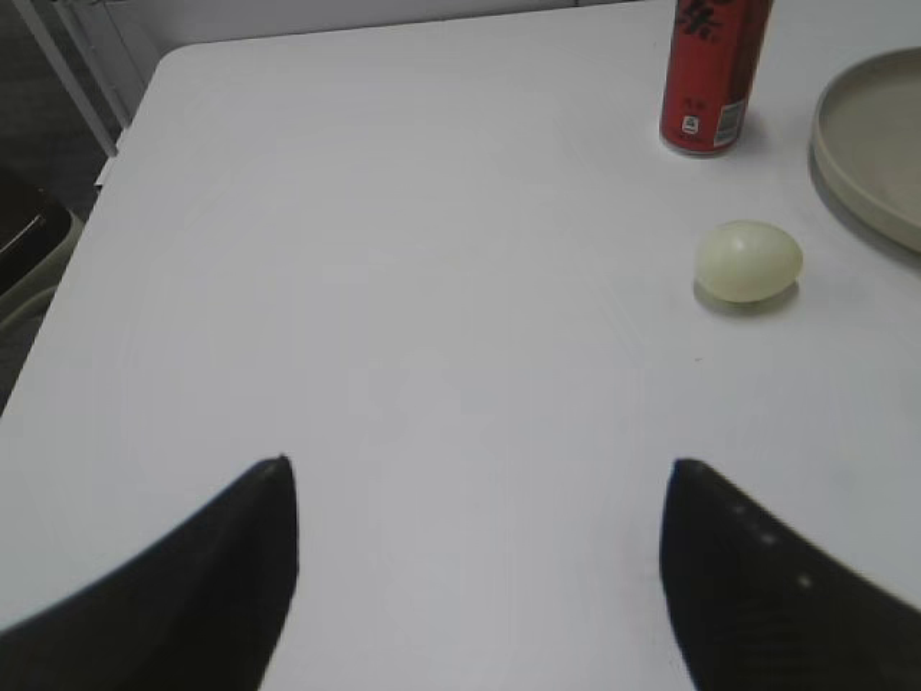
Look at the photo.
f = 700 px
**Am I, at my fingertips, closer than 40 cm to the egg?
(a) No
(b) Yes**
(b)

